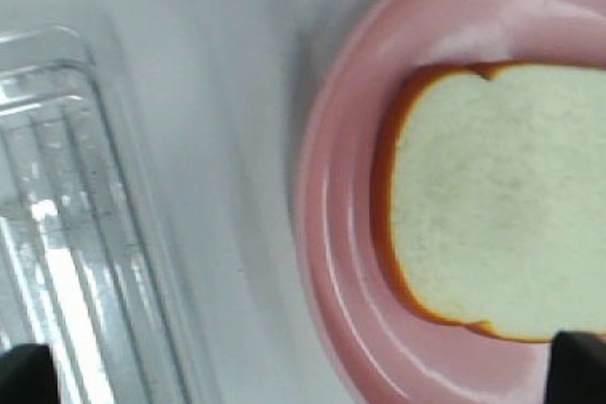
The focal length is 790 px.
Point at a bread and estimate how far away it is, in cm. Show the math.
Location: (547, 195)
Edge pixels: (534, 341), (562, 66)
Apparent size = √((562 - 534)² + (341 - 66)²) = 276 px
Physical size ≈ 10.0 cm
Distance from the camera = focal length · physical size / apparent size = 790 · 10.0 / 276 = 28.6 cm
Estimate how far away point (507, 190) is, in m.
0.282
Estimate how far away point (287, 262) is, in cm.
29.5
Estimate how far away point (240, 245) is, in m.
0.292
